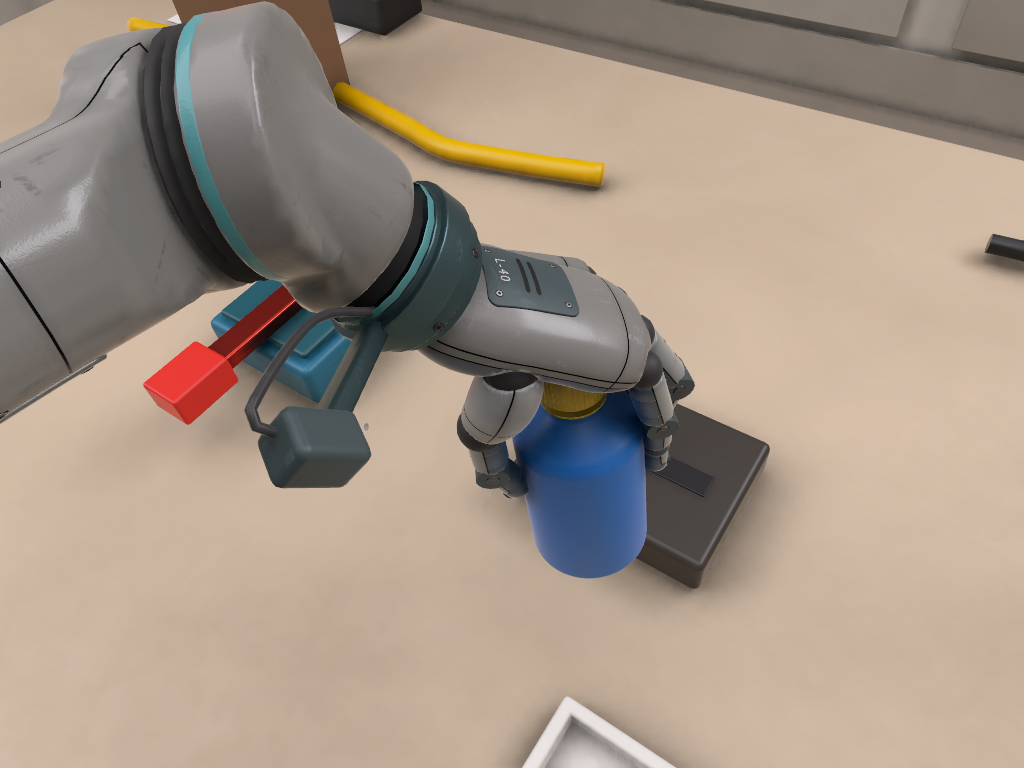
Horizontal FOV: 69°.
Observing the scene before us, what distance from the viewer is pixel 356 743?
0.51m

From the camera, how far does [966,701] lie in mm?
496

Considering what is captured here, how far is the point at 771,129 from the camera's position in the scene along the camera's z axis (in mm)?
934

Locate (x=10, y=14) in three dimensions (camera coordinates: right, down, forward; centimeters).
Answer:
(-158.0, -116.4, 233.6)

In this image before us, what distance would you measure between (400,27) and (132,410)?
2.598 ft

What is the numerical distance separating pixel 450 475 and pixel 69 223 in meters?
0.49

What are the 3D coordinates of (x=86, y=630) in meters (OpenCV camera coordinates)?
(-0.333, 0.193, 0.579)

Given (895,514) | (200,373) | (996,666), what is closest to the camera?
(996,666)

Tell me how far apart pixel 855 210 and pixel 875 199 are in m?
0.03

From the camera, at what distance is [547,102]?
1018 mm

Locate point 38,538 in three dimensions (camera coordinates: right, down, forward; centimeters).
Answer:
(-40.7, 13.3, 63.7)

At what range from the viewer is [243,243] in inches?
8.20

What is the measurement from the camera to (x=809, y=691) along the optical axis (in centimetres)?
50.8

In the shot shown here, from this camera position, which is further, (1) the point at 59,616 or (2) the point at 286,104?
(1) the point at 59,616

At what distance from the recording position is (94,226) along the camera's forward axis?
17.1cm

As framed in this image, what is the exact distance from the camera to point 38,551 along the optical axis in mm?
629

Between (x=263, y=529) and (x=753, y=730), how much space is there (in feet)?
1.34

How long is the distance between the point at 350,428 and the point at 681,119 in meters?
0.87

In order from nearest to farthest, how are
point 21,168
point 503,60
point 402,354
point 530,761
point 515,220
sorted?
point 21,168, point 530,761, point 402,354, point 515,220, point 503,60

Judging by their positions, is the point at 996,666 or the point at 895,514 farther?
the point at 895,514

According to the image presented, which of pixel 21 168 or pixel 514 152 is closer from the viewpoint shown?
pixel 21 168

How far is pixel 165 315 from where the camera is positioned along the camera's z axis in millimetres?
197

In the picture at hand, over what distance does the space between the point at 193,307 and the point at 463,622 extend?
0.48m
